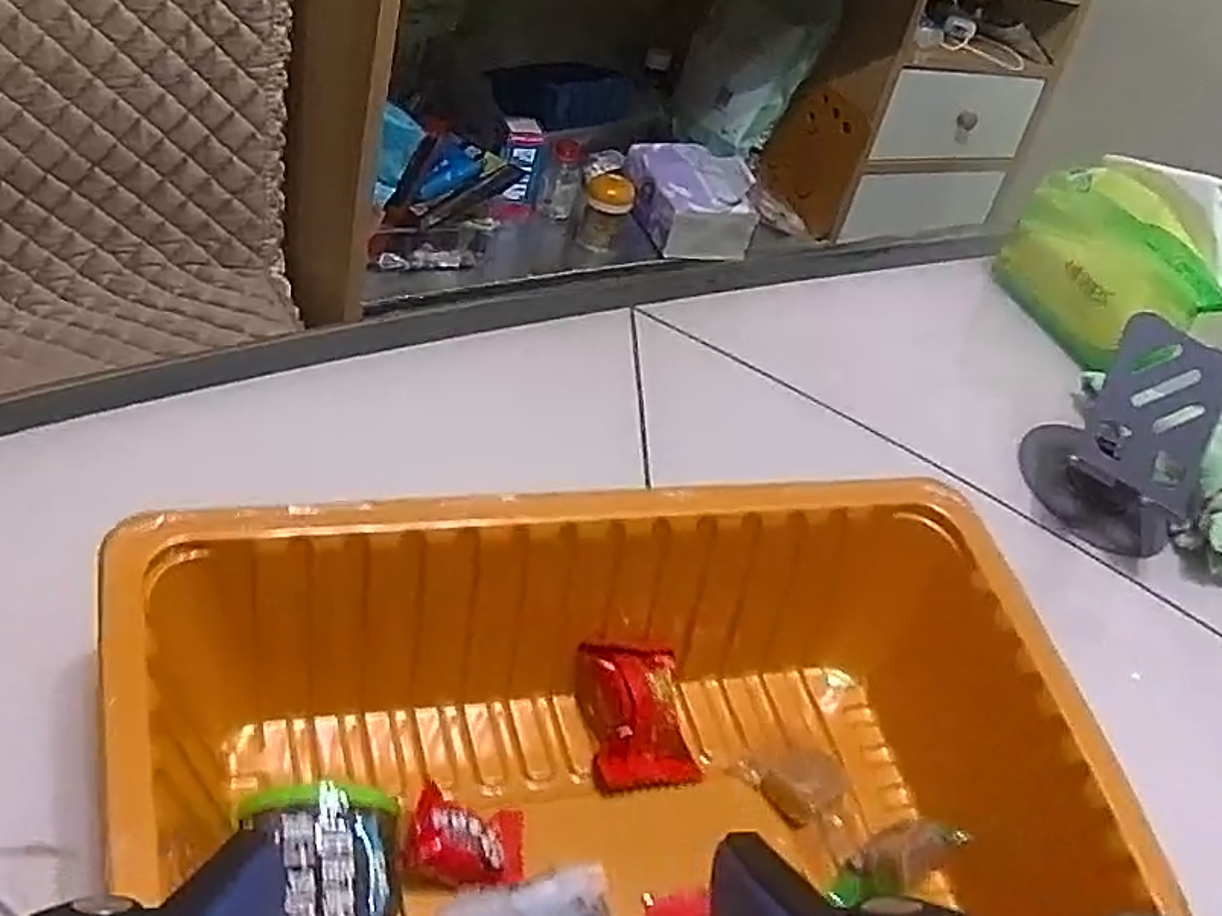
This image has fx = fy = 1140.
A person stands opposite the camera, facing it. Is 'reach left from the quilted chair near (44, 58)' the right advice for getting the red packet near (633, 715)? yes
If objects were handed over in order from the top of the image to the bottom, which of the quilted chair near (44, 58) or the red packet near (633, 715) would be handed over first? the quilted chair
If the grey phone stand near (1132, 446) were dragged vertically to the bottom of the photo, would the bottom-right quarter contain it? yes
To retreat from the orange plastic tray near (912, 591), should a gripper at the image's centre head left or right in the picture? left
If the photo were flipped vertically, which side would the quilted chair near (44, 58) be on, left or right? left
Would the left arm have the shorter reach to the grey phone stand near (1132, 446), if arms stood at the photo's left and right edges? no
